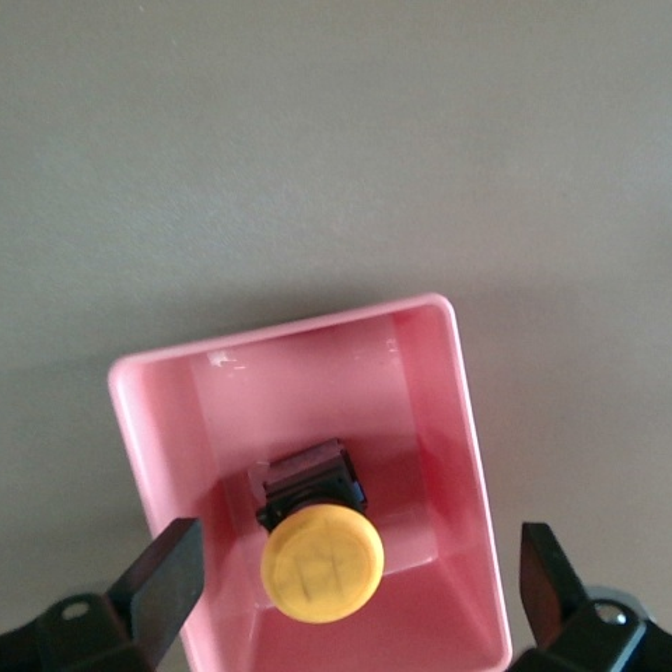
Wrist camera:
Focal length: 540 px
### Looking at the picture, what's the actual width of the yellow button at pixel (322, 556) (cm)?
roughly 3.8 cm

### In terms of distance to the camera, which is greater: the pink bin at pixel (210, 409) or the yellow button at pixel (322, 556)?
That's the pink bin.

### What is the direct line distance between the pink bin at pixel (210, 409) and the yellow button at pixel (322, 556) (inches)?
~3.7 in

